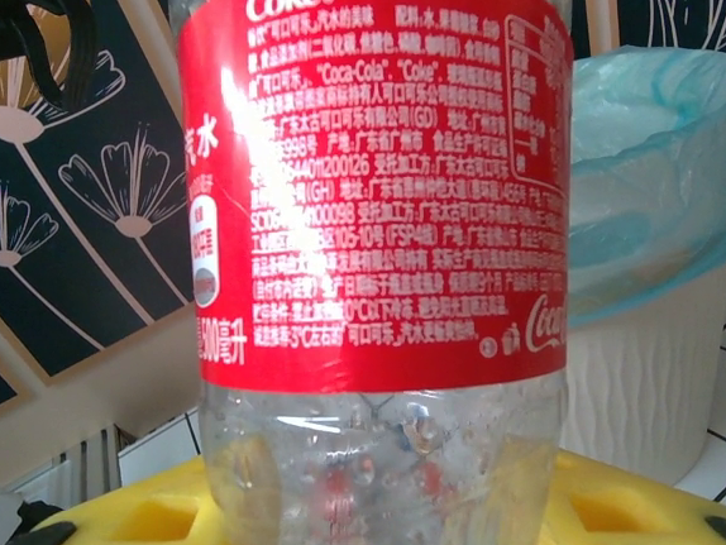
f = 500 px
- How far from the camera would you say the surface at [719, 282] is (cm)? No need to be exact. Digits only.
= 30
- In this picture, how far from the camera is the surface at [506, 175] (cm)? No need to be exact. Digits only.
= 6
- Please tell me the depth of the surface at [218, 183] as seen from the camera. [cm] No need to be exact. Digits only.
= 6
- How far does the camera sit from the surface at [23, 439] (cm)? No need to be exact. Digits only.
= 68
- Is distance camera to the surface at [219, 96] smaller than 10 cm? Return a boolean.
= true
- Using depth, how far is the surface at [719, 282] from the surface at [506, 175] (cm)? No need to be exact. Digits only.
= 32
